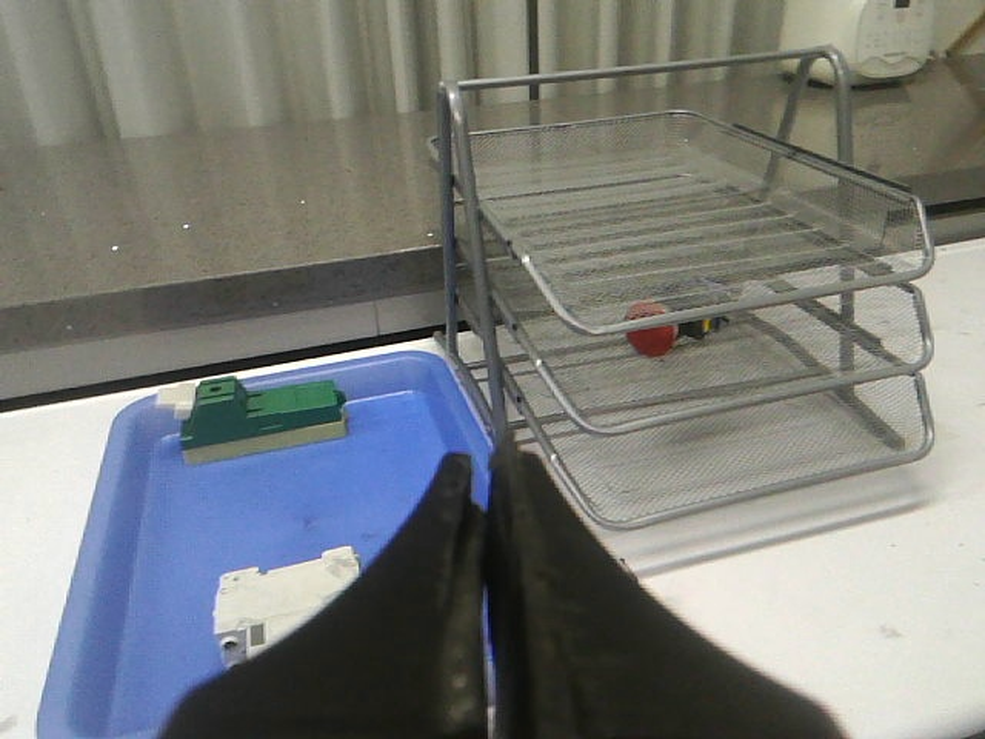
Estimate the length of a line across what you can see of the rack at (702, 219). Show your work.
True span ≈ 35.7 cm
Edge pixels: (448, 313), (925, 269)
Span in the image = √((925 - 448)² + (313 - 269)²) = 479 px
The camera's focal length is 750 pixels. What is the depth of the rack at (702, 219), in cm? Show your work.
Depth = focal length · true span / span in the image = 750 · 35.7 / 479 = 55.9 cm
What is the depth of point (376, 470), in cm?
55.5
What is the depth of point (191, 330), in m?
0.674
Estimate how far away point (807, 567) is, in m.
0.458
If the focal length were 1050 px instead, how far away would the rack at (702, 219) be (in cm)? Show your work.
Depth = focal length · true span / span in the image = 1050 · 35.7 / 479 = 78.3 cm
